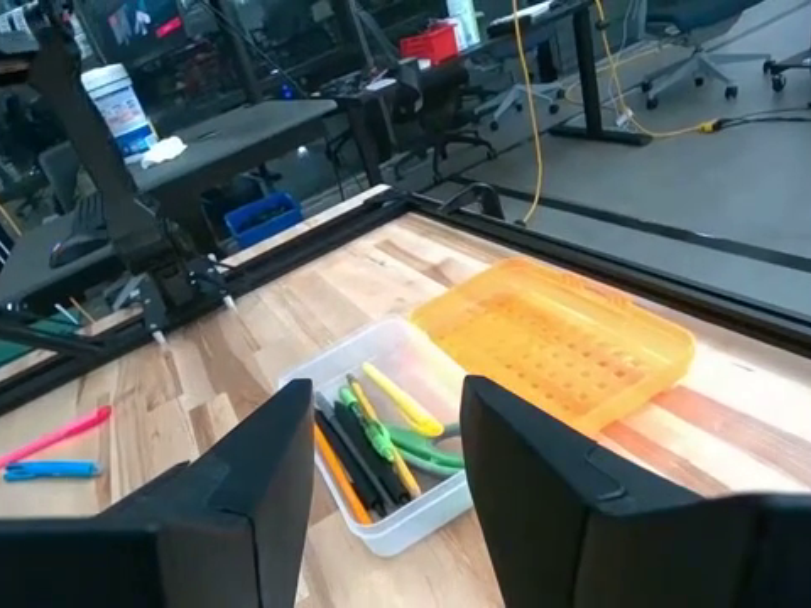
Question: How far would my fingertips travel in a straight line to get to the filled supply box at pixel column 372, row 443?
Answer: 12.4 inches

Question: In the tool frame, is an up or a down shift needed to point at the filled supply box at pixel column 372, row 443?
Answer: down

